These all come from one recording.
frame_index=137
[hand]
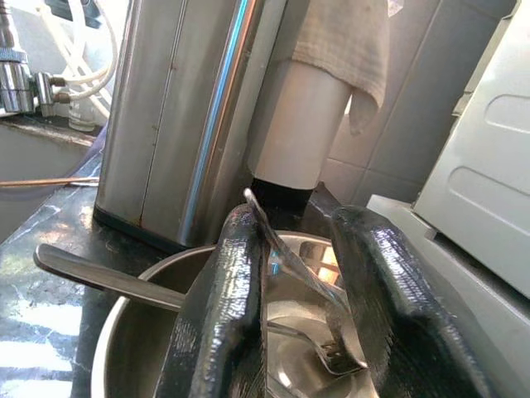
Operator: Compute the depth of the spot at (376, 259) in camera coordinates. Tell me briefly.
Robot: Its depth is about 0.067 m.
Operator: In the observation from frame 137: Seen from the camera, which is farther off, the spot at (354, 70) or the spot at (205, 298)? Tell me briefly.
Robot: My answer is the spot at (354, 70).
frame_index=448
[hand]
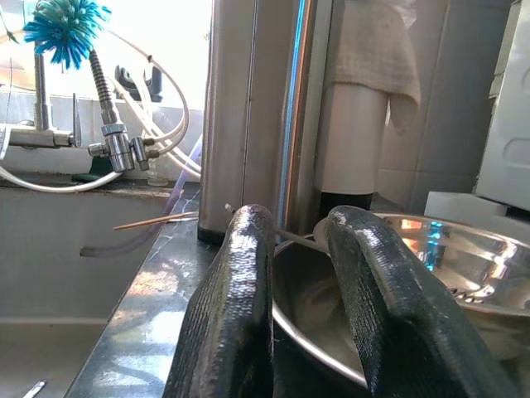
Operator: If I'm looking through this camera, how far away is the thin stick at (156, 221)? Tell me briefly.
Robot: Maybe 0.360 m.
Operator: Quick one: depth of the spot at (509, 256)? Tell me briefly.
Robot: I'd say 0.210 m.
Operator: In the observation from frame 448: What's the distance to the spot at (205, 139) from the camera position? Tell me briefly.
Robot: Approximately 0.308 m.
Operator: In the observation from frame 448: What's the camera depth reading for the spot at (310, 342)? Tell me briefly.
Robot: 0.139 m, roughly.
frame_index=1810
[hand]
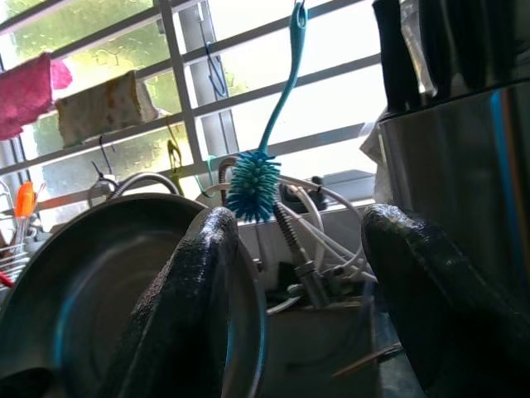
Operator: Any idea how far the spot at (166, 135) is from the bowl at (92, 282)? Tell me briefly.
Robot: It comes to 0.462 m.
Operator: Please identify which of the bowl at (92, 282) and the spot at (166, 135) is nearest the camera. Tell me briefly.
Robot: Looks like the bowl at (92, 282).
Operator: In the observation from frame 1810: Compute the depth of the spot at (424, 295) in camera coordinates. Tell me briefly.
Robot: Estimated at 0.068 m.
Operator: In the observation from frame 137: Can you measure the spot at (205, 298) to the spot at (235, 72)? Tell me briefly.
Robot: Estimated: 0.190 m.
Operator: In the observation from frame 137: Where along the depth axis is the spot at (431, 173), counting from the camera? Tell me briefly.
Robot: 0.433 m or so.
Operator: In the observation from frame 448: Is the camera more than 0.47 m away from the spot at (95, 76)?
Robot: No
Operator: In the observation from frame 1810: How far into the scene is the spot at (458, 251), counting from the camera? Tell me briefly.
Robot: The depth is 0.068 m.
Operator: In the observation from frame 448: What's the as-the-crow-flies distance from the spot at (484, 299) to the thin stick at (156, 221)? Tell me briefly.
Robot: Estimated: 0.303 m.
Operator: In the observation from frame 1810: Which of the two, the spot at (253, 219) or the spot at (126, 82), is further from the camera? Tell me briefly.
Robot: The spot at (126, 82) is further away.
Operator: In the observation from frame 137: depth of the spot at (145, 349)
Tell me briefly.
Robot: 0.155 m.
